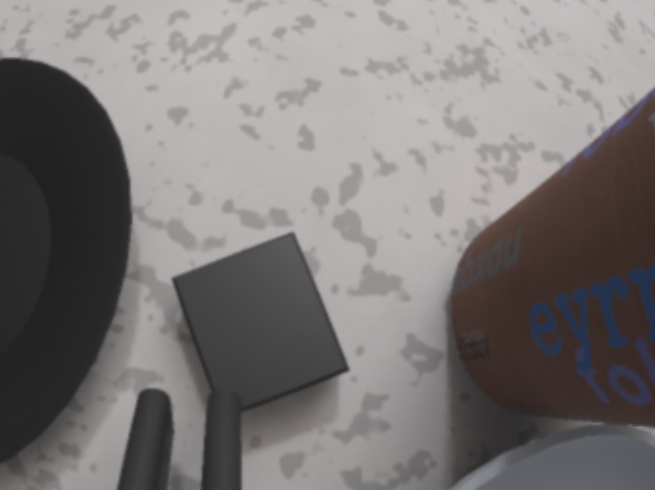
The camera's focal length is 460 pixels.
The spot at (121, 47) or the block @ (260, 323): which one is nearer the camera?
I'd say the block @ (260, 323).
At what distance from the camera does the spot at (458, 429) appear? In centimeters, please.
Close to 13.3 centimeters.
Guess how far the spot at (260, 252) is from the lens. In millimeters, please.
Around 120 millimeters.
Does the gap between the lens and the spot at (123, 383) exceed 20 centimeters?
No.
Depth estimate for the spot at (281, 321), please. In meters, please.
I'd estimate 0.115 meters.
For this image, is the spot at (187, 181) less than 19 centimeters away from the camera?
Yes.
